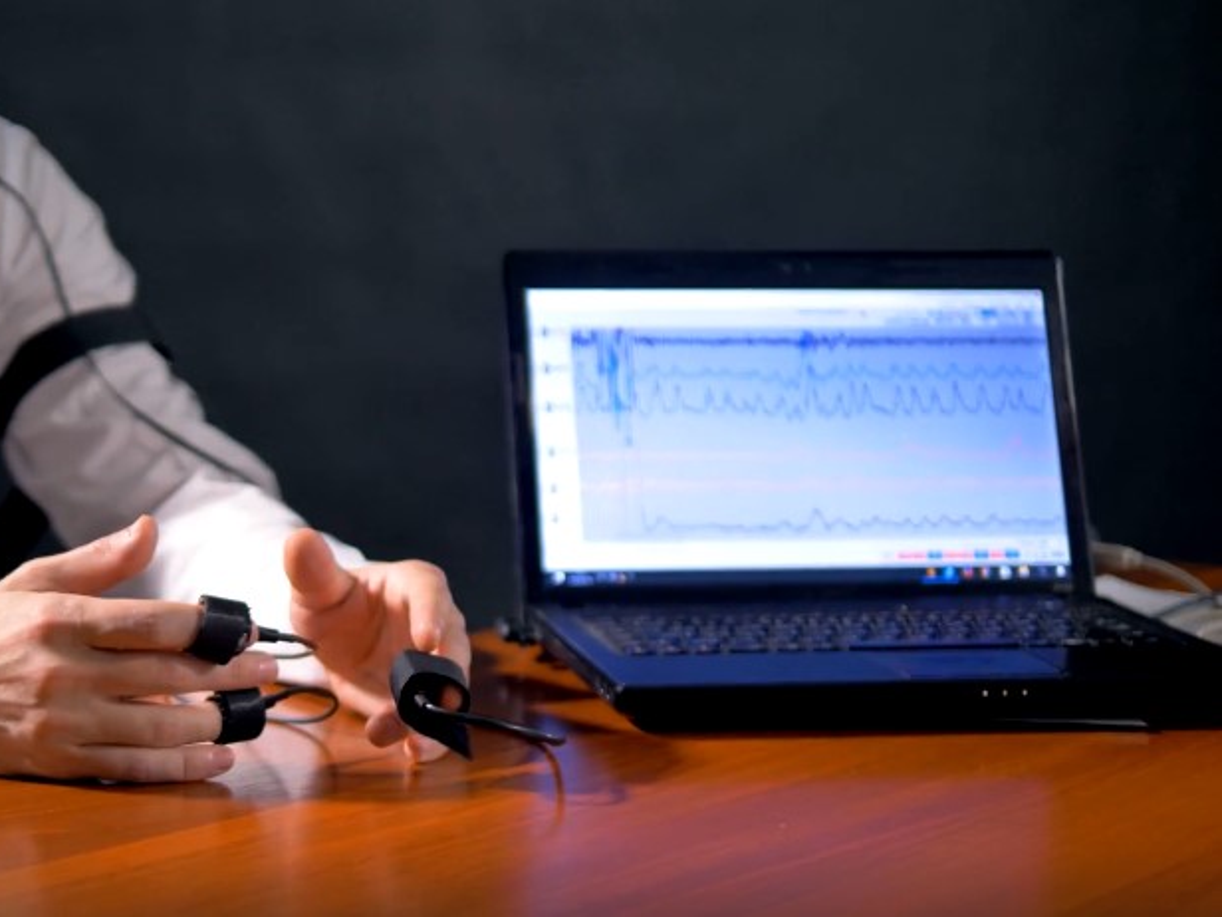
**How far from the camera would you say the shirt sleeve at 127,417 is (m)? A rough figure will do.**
1.76 m.

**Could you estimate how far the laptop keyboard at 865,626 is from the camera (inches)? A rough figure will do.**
59 in.

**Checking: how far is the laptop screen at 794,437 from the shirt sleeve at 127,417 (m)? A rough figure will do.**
0.45 m.

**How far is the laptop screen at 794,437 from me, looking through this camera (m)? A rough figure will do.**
1.66 m.

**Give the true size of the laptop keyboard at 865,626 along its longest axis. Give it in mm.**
331 mm.

